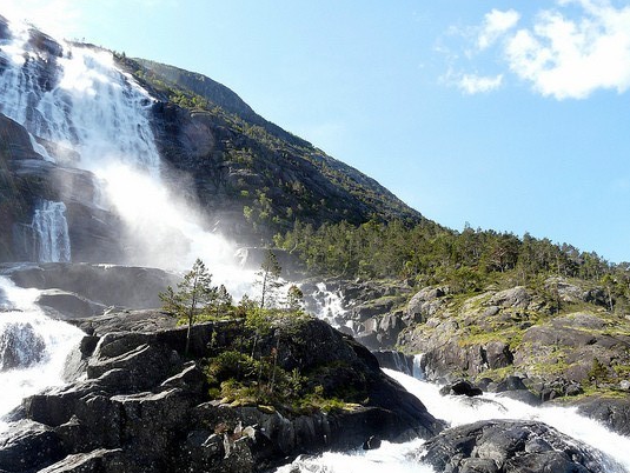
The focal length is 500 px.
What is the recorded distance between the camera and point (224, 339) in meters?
46.6

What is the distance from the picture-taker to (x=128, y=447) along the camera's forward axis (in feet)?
111

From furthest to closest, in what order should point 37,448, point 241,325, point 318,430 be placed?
point 241,325
point 318,430
point 37,448

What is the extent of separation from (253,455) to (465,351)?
169 feet

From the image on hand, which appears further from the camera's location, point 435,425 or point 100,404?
point 435,425

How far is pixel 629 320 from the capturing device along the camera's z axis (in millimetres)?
75954

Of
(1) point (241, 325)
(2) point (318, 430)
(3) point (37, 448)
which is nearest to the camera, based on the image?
(3) point (37, 448)

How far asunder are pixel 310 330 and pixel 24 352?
28.1 meters

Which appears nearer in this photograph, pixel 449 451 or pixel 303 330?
pixel 449 451

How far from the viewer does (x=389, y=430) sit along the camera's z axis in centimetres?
4394

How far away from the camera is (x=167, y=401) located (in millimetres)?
36115

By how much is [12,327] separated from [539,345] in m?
65.8

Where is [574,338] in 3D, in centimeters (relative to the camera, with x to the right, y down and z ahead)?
(3637, 1433, 6984)

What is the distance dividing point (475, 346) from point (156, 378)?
52.7m

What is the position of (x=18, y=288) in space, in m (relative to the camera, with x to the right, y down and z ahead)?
(-43.61, 7.72, 75.06)

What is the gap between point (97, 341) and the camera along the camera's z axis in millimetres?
45383

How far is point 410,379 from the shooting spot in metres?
69.1

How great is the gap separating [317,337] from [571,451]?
24196mm

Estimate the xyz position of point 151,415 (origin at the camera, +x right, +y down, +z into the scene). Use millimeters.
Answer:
(-11255, 12371, 35119)

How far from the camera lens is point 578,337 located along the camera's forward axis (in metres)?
69.6

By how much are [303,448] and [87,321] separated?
30725 mm

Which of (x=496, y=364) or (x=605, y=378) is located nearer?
(x=605, y=378)

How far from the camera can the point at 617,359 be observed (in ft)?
208
